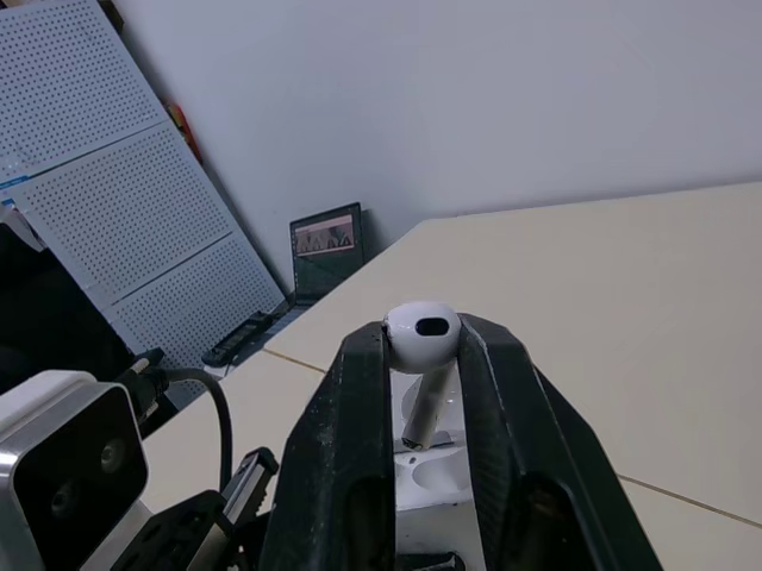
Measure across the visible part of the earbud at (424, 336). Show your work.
True size ≈ 1.4 cm
Edge pixels: (418, 302), (430, 369)
Size in pixels = sqrt((430 - 418)^2 + (369 - 302)^2) = 68 px
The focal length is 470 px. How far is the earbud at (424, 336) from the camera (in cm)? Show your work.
Depth = focal length * true size / size in pixels = 470 * 1.4 / 68 = 9.7 cm
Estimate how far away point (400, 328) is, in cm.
9.6
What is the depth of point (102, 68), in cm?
107.0
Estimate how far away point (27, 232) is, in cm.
104.0
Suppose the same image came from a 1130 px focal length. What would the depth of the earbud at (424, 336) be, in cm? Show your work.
Depth = focal length * true size / size in pixels = 1130 * 1.4 / 68 = 23.3 cm
